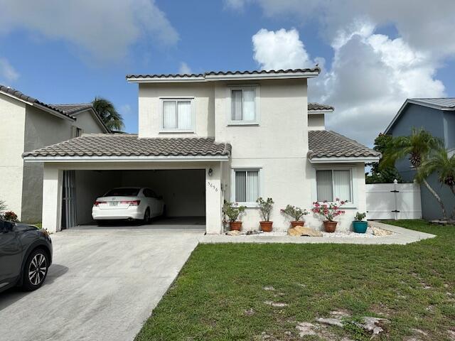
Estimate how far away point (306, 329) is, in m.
3.666
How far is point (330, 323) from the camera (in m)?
3.826
